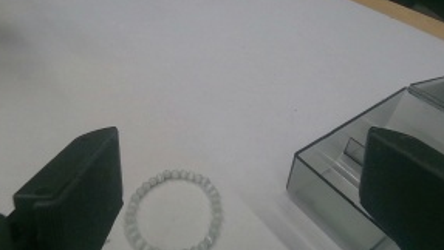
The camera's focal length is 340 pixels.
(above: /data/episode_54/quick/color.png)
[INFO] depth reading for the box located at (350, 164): 24.5 cm
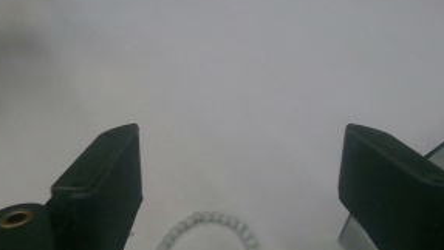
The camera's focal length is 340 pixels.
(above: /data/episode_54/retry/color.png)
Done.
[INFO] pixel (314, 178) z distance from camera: 22.4 cm
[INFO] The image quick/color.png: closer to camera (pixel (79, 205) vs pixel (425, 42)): pixel (79, 205)
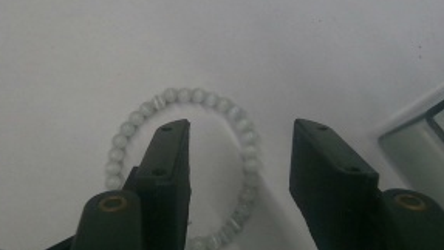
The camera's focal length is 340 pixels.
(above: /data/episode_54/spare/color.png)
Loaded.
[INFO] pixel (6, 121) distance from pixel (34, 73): 2.4 cm
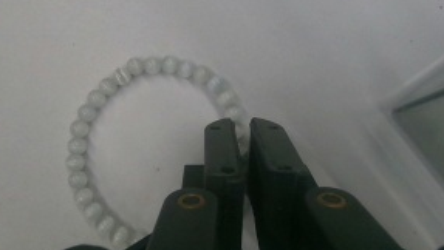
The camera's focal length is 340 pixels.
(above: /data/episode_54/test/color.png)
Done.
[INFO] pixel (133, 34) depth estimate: 11.6 cm
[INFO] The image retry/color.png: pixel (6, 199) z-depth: 22.1 cm
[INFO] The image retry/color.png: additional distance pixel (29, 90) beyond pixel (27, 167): 5.6 cm
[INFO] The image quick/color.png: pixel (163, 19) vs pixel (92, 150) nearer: pixel (92, 150)
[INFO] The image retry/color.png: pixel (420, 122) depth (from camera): 25.1 cm
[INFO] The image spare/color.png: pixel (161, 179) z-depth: 7.0 cm
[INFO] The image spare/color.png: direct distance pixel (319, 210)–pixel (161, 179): 4.0 cm
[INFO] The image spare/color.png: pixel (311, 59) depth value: 14.6 cm
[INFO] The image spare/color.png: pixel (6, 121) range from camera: 13.8 cm
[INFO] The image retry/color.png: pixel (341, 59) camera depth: 30.2 cm
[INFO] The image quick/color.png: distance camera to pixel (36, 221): 6.1 cm
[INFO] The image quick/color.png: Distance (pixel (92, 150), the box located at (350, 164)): 20.6 cm
